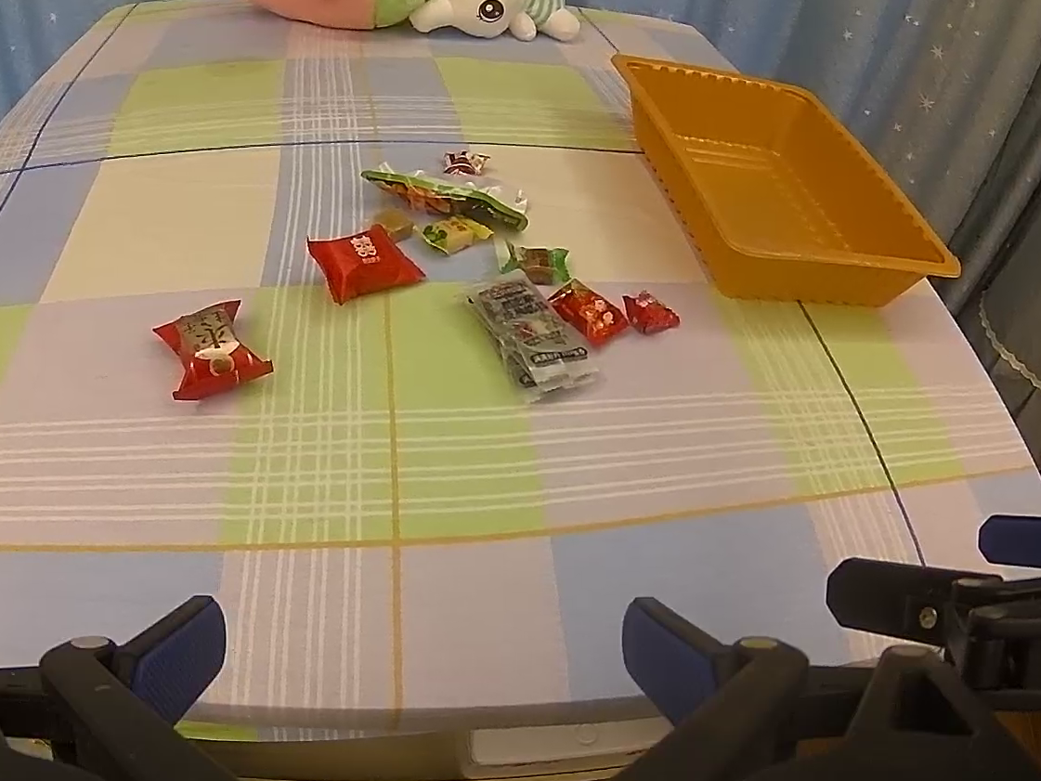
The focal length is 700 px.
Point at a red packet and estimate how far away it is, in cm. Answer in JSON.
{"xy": [217, 362], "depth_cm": 33.4}
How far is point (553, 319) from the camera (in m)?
0.372
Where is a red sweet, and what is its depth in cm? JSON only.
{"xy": [367, 262], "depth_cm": 38.6}
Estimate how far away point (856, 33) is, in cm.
79.1
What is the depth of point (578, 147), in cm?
53.3
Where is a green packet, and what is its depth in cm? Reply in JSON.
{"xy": [434, 195], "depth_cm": 43.8}
